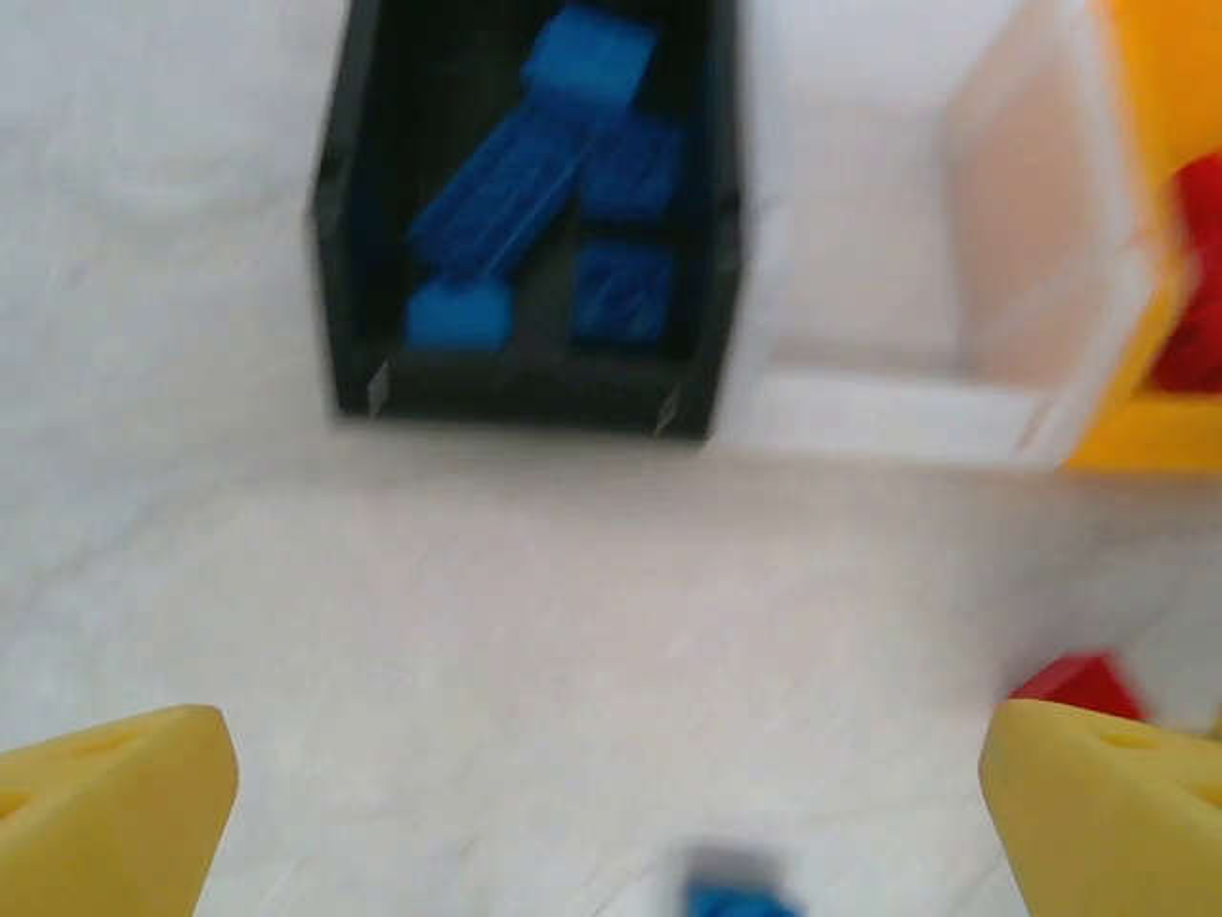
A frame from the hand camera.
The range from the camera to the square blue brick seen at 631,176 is 27.3 centimetres.
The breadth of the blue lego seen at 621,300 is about 3.2 centimetres.
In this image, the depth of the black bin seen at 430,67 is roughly 27.9 centimetres.
